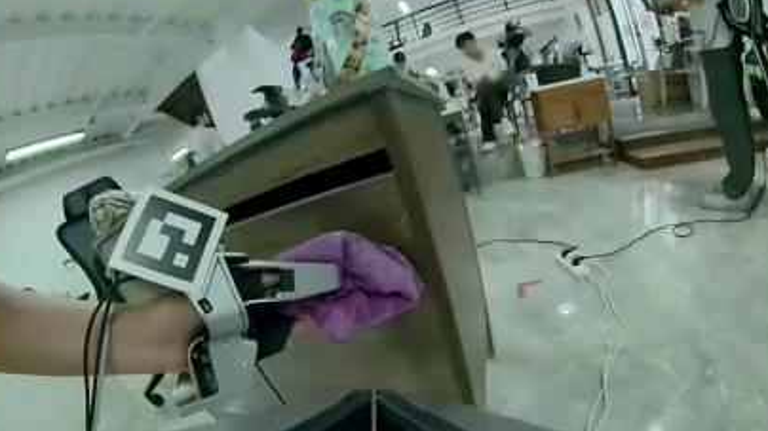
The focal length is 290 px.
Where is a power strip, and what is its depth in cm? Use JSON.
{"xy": [584, 262], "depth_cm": 104.7}
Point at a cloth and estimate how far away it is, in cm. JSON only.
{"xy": [356, 285], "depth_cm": 28.9}
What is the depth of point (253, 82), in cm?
304.6
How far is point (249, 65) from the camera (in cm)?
295.5
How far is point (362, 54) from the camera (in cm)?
30.5
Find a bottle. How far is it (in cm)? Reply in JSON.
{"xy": [337, 23], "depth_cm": 29.6}
